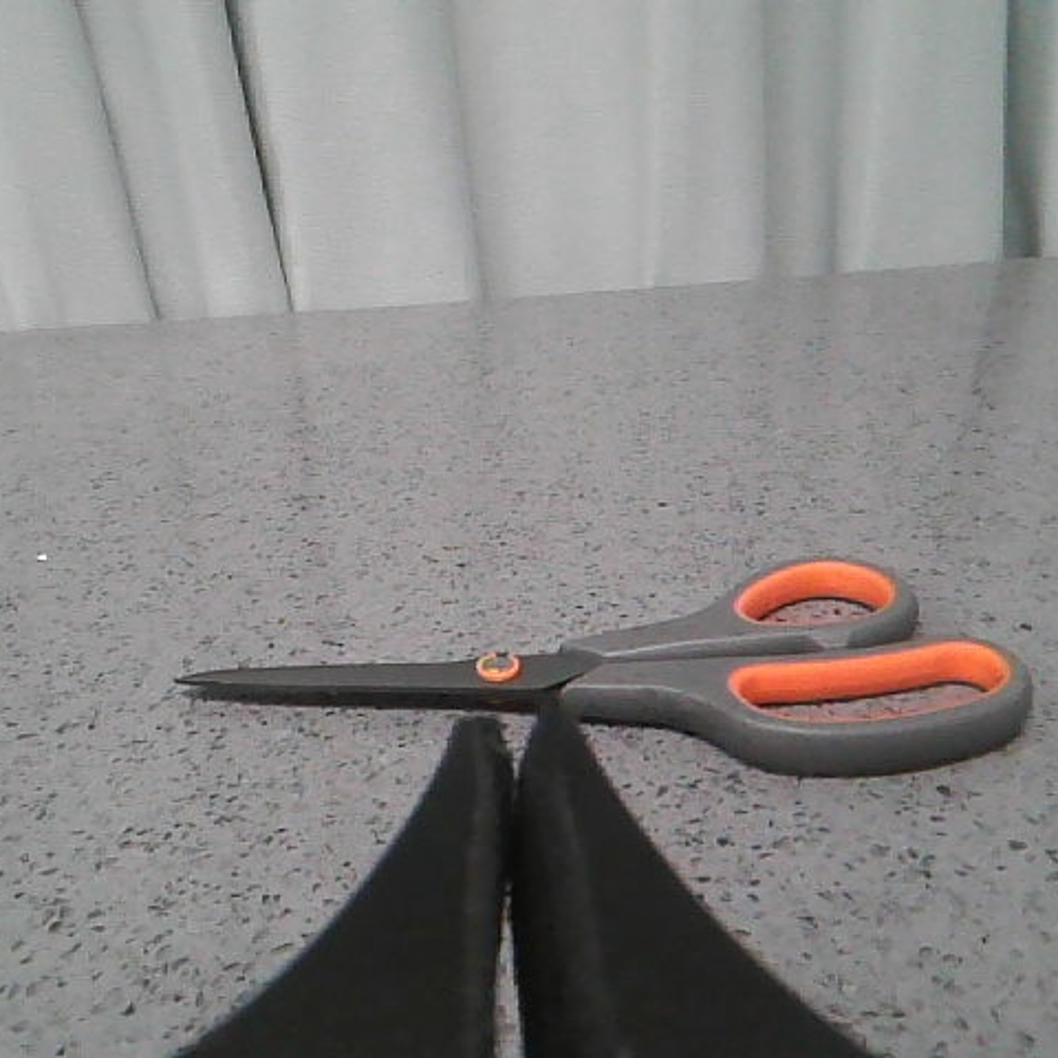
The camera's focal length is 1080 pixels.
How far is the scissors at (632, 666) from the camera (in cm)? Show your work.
True span ≈ 17.5 cm
Edge pixels: (289, 666), (1023, 666)
Span in the image = 1023 − 289 = 734 px
Depth = focal length × true span ÷ span in the image = 1080 × 17.5 ÷ 734 = 25.7 cm
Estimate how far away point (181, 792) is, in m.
0.24
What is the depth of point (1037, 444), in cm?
38.6
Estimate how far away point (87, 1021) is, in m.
0.19
